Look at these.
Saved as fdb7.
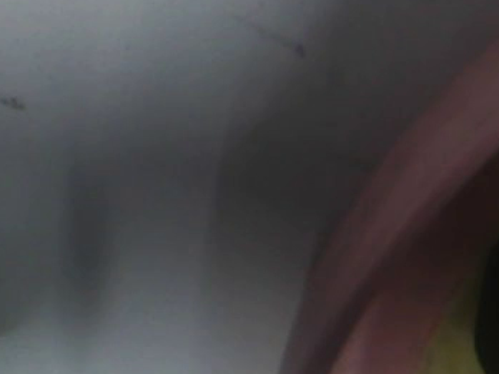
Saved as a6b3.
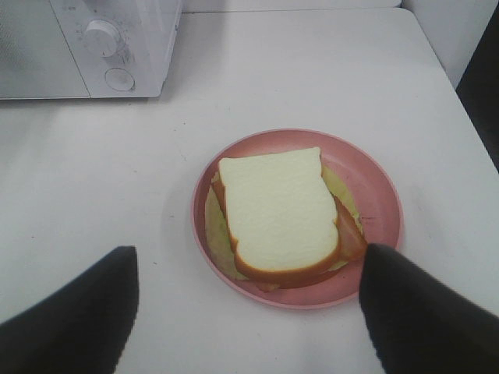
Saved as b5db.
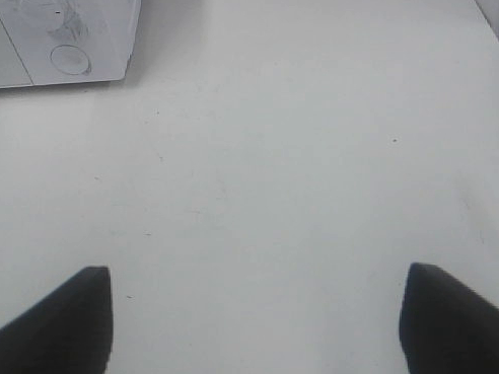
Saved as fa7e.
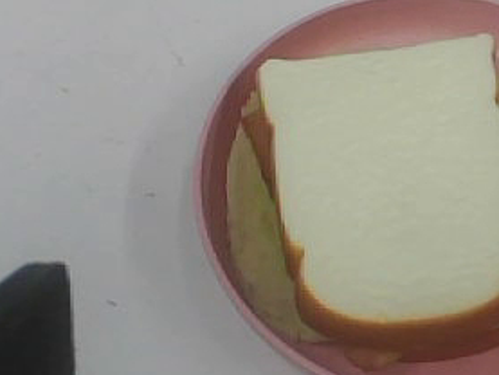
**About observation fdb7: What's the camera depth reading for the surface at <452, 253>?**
Measured from the camera, the surface at <452, 253> is 114 mm away.

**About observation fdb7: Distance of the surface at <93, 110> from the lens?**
Seen from the camera, the surface at <93, 110> lies at a depth of 110 mm.

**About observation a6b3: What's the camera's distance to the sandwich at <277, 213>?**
From where the picture was taken, the sandwich at <277, 213> is about 349 mm away.

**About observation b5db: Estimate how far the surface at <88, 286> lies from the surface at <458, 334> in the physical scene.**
A straight line from the surface at <458, 334> to the surface at <88, 286> would be 72 mm long.

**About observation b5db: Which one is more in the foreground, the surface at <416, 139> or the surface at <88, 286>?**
Between the surface at <88, 286> and the surface at <416, 139>, the nearer to the camera turns out to be the surface at <88, 286>.

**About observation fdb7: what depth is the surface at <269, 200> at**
The photo places the surface at <269, 200> at a depth of 121 mm.

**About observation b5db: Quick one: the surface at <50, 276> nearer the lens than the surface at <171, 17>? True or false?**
true

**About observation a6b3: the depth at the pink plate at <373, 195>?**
The pink plate at <373, 195> is at a depth of 406 mm.

